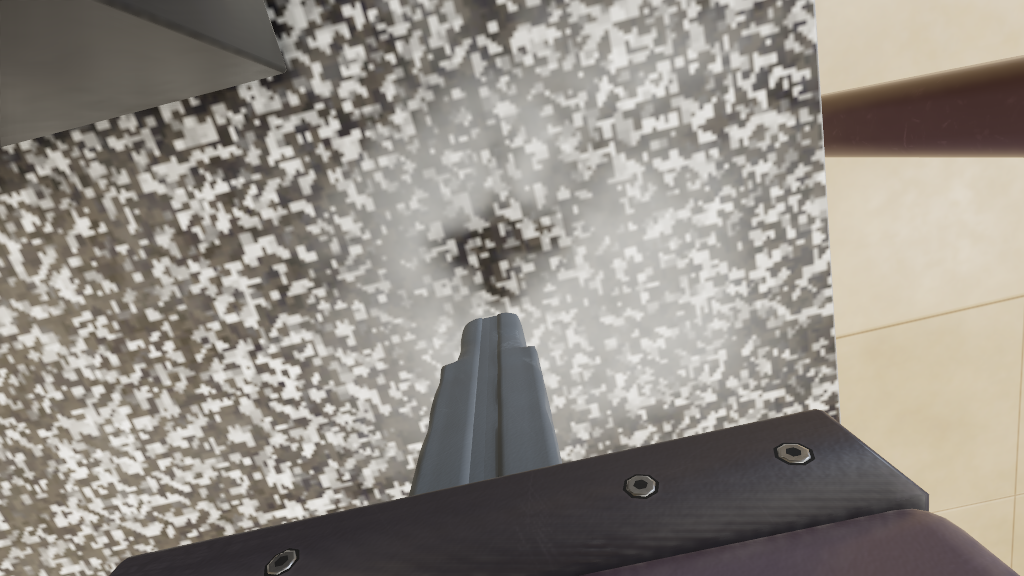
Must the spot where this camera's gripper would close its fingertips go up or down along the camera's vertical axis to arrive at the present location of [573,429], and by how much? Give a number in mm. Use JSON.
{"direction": "down", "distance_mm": 50}

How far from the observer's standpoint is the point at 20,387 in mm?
228

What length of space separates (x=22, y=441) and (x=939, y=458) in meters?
1.80

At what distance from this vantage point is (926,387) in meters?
1.24

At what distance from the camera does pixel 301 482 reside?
245 mm

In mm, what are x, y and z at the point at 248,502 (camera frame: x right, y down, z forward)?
(-137, 111, 248)

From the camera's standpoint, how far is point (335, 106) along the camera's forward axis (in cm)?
19.8

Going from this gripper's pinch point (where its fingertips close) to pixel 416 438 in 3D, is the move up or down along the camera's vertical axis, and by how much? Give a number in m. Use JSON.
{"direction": "down", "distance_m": 0.054}

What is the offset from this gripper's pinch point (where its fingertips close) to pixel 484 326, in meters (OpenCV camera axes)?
(-0.004, -0.008, -0.013)

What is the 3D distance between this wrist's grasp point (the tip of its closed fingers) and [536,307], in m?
0.04

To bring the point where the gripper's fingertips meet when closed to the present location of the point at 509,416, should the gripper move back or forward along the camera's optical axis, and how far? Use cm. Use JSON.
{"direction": "back", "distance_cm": 7.6}

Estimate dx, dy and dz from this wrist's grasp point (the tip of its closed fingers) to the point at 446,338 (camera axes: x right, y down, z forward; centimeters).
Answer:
(-2.5, 0.2, 4.2)

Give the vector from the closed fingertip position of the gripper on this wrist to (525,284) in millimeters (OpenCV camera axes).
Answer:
(12, -23, 35)

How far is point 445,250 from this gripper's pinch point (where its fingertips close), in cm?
5.5

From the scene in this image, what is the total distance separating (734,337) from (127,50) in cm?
24.8

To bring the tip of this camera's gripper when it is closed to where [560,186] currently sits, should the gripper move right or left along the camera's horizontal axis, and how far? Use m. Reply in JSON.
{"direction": "right", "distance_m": 0.027}

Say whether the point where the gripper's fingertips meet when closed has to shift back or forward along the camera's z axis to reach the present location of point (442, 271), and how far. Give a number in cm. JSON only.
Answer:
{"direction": "forward", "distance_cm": 3.3}

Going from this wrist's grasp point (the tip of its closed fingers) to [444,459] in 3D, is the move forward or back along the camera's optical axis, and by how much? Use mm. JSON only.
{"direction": "back", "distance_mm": 86}

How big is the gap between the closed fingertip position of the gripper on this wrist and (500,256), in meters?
0.05

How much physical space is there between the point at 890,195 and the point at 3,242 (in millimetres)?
1430
